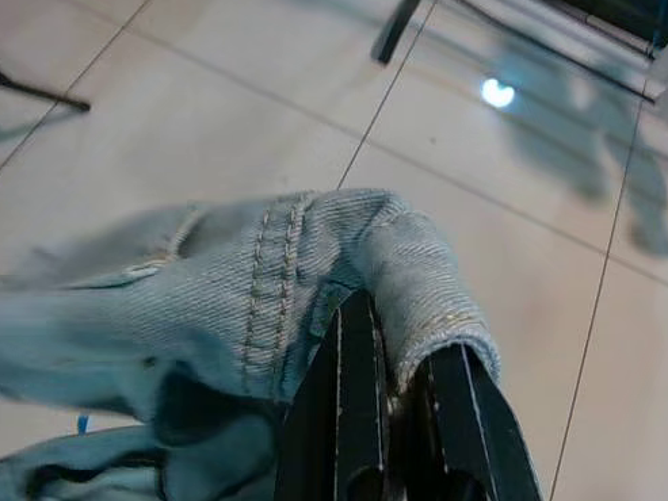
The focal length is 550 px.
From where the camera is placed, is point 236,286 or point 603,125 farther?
point 603,125

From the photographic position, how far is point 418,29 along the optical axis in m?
1.17

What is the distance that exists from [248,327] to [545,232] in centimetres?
104.4

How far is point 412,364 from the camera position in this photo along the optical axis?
79mm

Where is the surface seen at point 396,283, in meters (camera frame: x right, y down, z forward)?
(0.011, 0.006, 0.094)

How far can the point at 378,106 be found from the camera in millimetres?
1093

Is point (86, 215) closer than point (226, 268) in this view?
No

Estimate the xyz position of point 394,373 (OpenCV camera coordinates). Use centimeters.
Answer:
(0.9, 1.7, 8.0)

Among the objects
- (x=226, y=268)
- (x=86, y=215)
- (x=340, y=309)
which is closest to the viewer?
(x=340, y=309)

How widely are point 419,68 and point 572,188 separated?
1.316 feet

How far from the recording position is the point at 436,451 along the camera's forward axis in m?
0.07

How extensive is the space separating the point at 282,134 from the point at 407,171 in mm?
247

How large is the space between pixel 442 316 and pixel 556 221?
108.4cm

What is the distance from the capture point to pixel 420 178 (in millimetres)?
1060

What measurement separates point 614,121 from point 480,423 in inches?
50.93

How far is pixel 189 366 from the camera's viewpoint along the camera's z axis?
125mm

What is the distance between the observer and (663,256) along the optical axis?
1.10 meters

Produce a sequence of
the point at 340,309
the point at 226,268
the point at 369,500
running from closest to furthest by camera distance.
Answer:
the point at 369,500, the point at 340,309, the point at 226,268

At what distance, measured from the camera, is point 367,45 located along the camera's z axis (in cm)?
114.0

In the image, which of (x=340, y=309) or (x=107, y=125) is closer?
(x=340, y=309)

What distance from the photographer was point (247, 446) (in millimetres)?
123

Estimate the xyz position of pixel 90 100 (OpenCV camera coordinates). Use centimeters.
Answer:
(-44.2, -27.3, 101.0)

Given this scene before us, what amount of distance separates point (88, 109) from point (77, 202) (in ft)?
0.59
